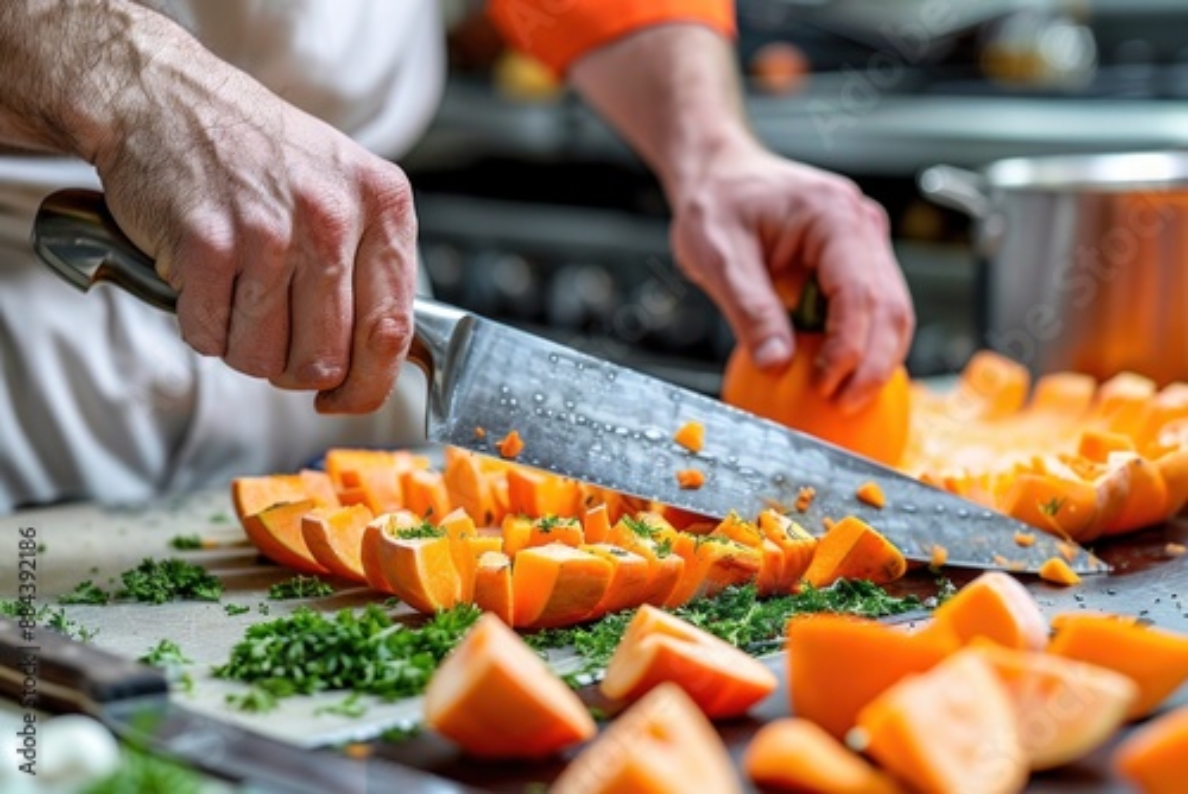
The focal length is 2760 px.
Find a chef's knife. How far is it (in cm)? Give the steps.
Position in the image: (604, 419)
Edges: (34, 229), (1089, 571)
Apparent size = √((1089 - 34)² + (571 - 229)²) = 1109 px
True size ≈ 35.9 cm
Depth = focal length · true size / apparent size = 2760 · 35.9 / 1109 = 89.3 cm
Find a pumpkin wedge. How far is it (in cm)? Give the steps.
Position in the image: (502, 697)
Edges: (440, 666), (588, 738)
Apparent size = √((588 - 440)² + (738 - 666)²) = 165 px
True size ≈ 4.1 cm
Depth = focal length · true size / apparent size = 2760 · 4.1 / 165 = 68.6 cm
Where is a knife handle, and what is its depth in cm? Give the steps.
Position in the image: (131, 269)
Edges: (36, 227), (455, 355)
Apparent size = √((455 - 36)² + (355 - 227)²) = 438 px
True size ≈ 13.5 cm
Depth = focal length · true size / apparent size = 2760 · 13.5 / 438 = 85.1 cm
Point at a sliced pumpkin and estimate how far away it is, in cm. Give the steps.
Position in the image: (685, 666)
Edges: (616, 647), (773, 688)
Apparent size = √((773 - 616)² + (688 - 647)²) = 162 px
True size ≈ 4.3 cm
Depth = focal length · true size / apparent size = 2760 · 4.3 / 162 = 73.3 cm
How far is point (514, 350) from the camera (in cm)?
88.9
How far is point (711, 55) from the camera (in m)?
1.163
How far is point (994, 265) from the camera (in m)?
1.186
